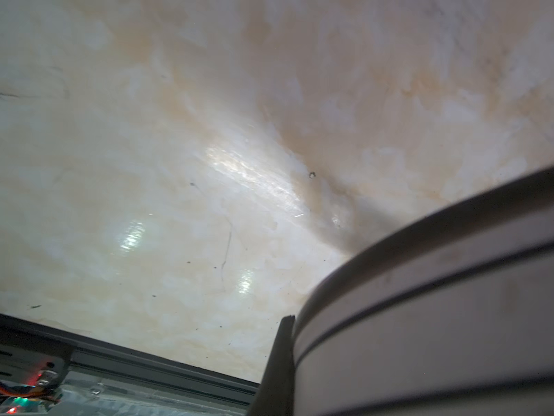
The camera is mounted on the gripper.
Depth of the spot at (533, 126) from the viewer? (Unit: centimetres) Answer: Roughly 10.3 centimetres.
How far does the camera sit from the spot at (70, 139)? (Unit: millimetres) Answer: 124 millimetres, roughly.
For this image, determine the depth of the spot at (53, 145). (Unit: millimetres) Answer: Approximately 126 millimetres.
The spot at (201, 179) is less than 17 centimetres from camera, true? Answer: yes
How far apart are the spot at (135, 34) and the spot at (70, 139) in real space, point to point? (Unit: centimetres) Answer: ~6.2 centimetres
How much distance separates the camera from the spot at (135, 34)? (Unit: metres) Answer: The spot at (135, 34) sits about 0.097 metres away.
